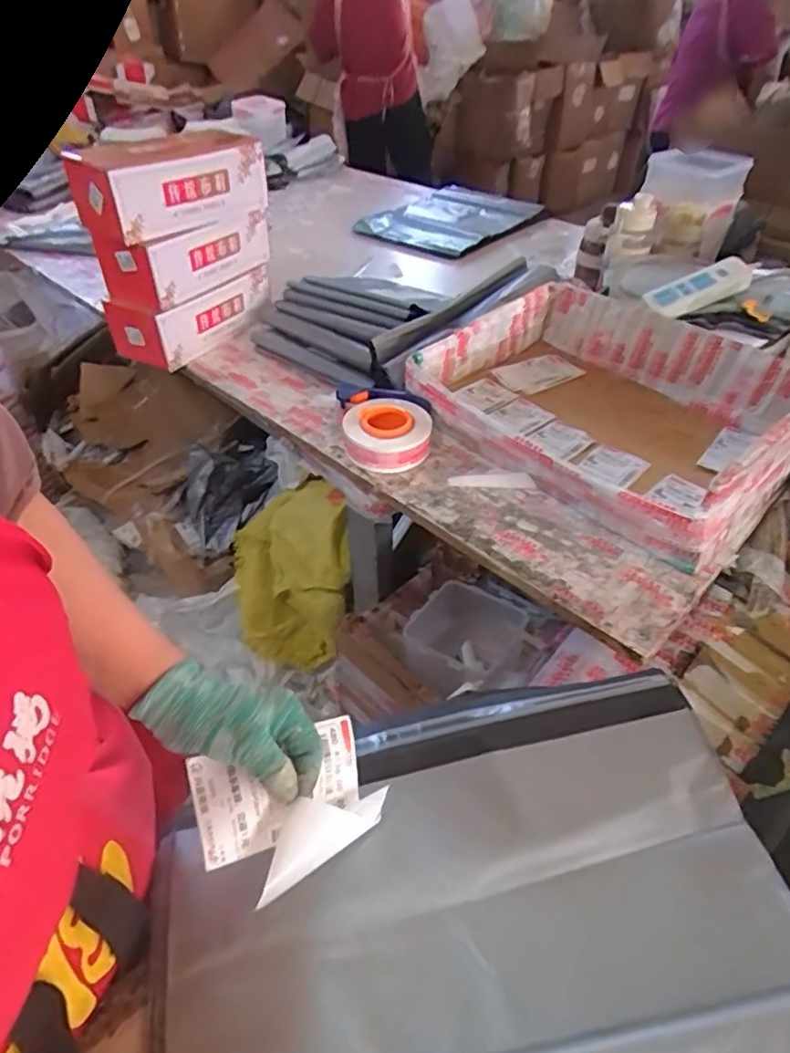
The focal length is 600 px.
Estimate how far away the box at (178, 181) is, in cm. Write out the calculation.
Edge pixels: (72, 199), (265, 174)
Real span ≈ 34.3 cm
Span in pixels = √((265 − 72)² + (199 − 174)²) = 195 px
Depth = focal length × real span ÷ span in pixels = 600 × 34.3 ÷ 195 = 105.5 cm
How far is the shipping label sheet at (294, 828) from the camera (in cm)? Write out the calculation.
Edge pixels: (199, 841), (387, 786)
Real span ≈ 14.9 cm
Span in pixels = √((387 − 199)² + (841 − 786)²) = 196 px
Depth = focal length × real span ÷ span in pixels = 600 × 14.9 ÷ 196 = 45.6 cm
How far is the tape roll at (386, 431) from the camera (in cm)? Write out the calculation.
Edge pixels: (342, 435), (432, 435)
Real span ≈ 13.8 cm
Span in pixels = 432 − 342 = 90 px
Depth = focal length × real span ÷ span in pixels = 600 × 13.8 ÷ 90 = 92.0 cm
